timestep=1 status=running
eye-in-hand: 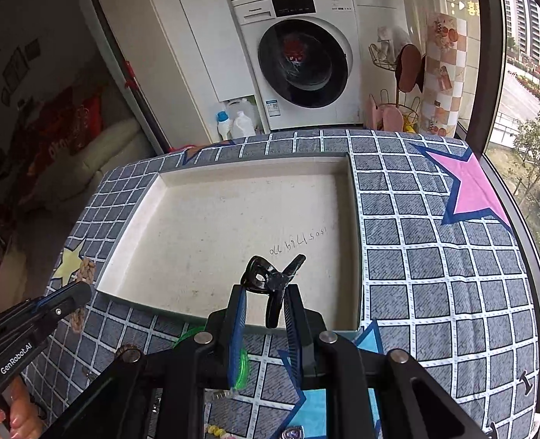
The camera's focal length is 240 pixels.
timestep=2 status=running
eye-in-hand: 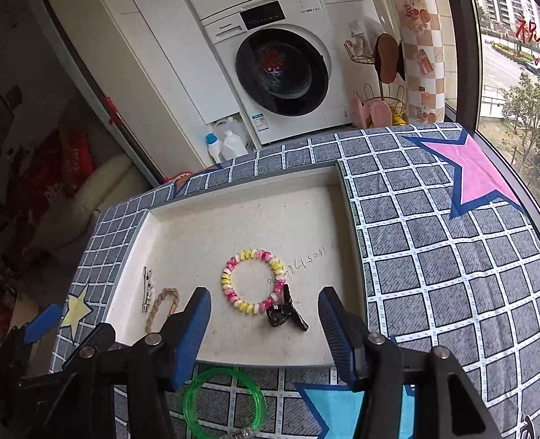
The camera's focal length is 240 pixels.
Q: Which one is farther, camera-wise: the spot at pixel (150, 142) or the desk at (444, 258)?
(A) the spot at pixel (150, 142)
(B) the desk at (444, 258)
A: (A) the spot at pixel (150, 142)
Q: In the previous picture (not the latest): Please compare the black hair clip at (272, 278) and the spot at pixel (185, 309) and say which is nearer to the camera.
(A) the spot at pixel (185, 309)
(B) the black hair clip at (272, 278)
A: (B) the black hair clip at (272, 278)
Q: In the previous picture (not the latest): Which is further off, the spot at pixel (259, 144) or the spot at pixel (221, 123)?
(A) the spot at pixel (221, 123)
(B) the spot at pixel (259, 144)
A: (A) the spot at pixel (221, 123)
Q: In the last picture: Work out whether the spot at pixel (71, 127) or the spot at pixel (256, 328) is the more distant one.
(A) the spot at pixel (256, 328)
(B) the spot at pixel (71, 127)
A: (B) the spot at pixel (71, 127)
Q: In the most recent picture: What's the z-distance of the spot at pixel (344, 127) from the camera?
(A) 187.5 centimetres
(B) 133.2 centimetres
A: (B) 133.2 centimetres
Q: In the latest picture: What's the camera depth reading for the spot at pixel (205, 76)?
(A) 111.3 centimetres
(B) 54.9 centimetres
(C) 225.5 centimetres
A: (A) 111.3 centimetres
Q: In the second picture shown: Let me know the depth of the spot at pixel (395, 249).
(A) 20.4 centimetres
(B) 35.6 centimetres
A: (A) 20.4 centimetres
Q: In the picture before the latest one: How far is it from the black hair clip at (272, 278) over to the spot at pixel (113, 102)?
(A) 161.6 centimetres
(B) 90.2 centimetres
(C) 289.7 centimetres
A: (A) 161.6 centimetres
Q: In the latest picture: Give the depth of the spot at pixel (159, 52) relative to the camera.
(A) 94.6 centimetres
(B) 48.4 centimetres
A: (A) 94.6 centimetres
